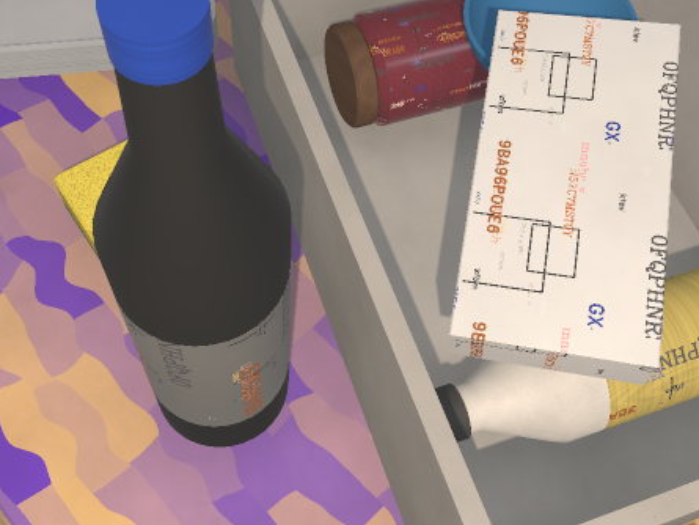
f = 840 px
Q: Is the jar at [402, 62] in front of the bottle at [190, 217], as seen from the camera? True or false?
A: False
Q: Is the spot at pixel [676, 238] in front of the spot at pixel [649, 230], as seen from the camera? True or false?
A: False
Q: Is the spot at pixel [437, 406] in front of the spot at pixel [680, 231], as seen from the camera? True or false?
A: True
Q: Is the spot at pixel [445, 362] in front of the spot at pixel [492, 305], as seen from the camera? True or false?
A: False
